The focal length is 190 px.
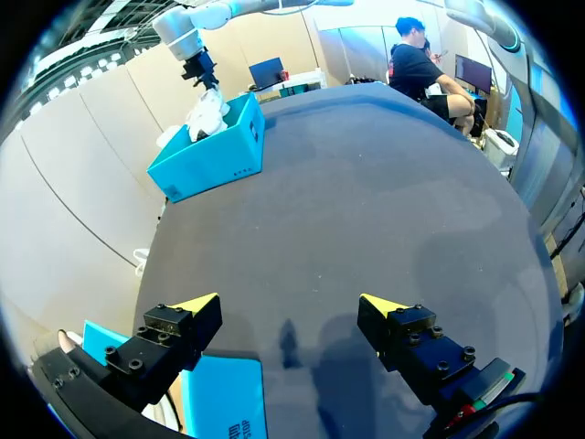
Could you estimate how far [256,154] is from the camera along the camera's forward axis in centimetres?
45.9

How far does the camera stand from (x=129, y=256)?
1.181 metres

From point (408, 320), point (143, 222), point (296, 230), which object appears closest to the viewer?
point (408, 320)

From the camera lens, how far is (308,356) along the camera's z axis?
208 mm

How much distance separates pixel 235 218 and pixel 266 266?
0.469 feet

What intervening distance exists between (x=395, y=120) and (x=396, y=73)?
949mm

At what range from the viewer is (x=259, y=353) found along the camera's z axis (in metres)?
0.224

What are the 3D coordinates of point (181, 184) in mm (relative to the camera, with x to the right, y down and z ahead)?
(-302, -109, 464)

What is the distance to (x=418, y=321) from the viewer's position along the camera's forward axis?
2.37 inches

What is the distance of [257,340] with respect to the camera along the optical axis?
0.776ft

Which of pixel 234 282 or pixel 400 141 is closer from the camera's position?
pixel 234 282

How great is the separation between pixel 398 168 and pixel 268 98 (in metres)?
2.000

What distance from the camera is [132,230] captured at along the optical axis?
130.2 centimetres

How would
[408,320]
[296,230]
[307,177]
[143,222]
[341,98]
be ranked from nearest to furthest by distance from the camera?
[408,320], [296,230], [307,177], [341,98], [143,222]

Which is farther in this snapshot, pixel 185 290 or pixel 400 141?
pixel 400 141

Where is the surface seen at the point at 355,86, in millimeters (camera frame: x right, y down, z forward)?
(335, -719, 783)

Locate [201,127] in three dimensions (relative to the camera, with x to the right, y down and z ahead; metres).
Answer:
(-0.241, -0.260, 0.434)

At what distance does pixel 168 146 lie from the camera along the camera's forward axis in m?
0.509

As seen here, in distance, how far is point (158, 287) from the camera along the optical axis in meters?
0.339

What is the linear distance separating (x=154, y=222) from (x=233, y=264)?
1875 mm

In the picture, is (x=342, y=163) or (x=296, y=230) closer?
(x=296, y=230)

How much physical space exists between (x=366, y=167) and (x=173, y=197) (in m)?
0.529
